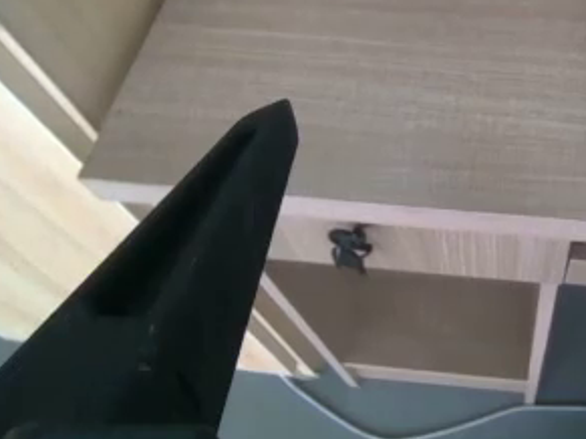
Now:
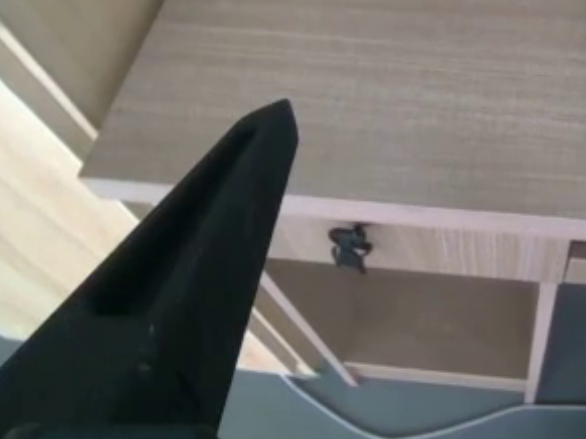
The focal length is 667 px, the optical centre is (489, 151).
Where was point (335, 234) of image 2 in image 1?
[335, 235]
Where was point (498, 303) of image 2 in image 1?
[498, 304]
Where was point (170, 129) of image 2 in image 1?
[169, 131]
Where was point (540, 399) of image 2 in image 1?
[540, 400]
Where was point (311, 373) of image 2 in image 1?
[310, 374]
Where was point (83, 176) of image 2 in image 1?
[83, 177]
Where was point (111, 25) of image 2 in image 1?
[111, 26]
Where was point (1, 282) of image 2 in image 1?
[0, 283]
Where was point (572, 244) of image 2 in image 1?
[573, 245]
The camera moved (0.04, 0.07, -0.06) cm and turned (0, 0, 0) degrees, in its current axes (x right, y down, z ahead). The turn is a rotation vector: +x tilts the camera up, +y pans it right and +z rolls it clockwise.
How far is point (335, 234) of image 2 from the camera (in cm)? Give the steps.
In image 1: (335, 235)
Lens distortion: small
Without the rotation = (335, 235) rotated by (0, 0, 0) degrees = (335, 235)
Shift in y = 235 - 234 = 1 px, too small to triangulate
Depth by eye ≈ 44.2 cm
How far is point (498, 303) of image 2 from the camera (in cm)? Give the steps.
In image 1: (498, 304)
Lens distortion: small
Without the rotation = (498, 304) rotated by (0, 0, 0) degrees = (498, 304)
Shift in y = 304 - 303 = 1 px, too small to triangulate
Depth by eye ≈ 95.6 cm
